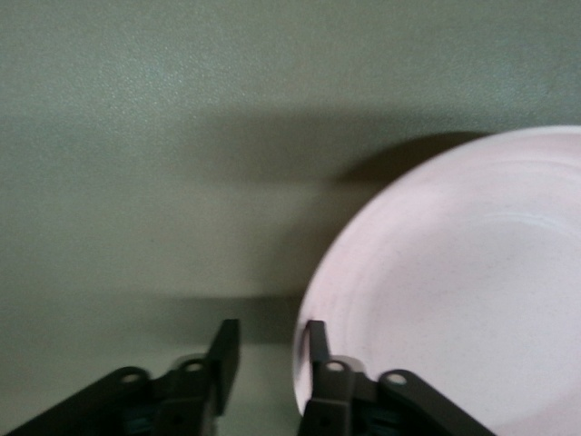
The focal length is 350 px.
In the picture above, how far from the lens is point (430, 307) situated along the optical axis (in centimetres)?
17.1

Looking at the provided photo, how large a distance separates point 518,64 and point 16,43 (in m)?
0.204

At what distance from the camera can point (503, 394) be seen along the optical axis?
18.5 cm

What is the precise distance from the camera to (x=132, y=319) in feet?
0.565

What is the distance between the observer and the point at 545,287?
17.1 centimetres

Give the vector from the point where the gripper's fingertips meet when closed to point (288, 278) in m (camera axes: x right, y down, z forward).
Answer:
(0.008, -0.035, 0.006)

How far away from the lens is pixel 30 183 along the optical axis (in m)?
0.152

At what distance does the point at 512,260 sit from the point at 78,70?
8.20 inches

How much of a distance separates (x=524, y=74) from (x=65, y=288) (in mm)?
228

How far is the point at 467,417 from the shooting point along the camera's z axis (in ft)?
0.304

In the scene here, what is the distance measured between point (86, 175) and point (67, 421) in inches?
3.92

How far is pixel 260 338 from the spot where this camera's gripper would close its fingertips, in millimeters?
16

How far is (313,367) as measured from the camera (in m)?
0.124

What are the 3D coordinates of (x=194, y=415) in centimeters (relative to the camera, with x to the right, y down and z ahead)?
(-2.5, 4.9, 8.8)

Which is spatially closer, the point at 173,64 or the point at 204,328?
the point at 173,64

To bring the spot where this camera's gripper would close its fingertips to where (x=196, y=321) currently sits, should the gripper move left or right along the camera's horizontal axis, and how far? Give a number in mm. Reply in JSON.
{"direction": "left", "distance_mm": 38}

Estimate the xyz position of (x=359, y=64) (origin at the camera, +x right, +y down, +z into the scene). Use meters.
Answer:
(0.028, -0.065, 0.145)

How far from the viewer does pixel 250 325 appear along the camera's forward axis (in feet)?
0.580

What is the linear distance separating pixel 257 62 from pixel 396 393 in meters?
0.130

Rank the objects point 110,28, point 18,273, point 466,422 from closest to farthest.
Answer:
1. point 466,422
2. point 110,28
3. point 18,273

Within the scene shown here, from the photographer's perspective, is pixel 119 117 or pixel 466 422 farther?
pixel 119 117

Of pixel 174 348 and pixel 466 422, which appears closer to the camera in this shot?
pixel 466 422

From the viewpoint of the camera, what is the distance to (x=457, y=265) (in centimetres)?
16.3

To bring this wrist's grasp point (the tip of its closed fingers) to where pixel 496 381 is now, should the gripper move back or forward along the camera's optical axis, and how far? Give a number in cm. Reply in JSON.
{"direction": "forward", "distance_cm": 1.9}

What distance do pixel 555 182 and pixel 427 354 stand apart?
99 millimetres

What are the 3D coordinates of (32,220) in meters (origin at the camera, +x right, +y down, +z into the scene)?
(-0.117, -0.001, 0.157)

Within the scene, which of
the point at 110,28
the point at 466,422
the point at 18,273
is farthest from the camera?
the point at 18,273
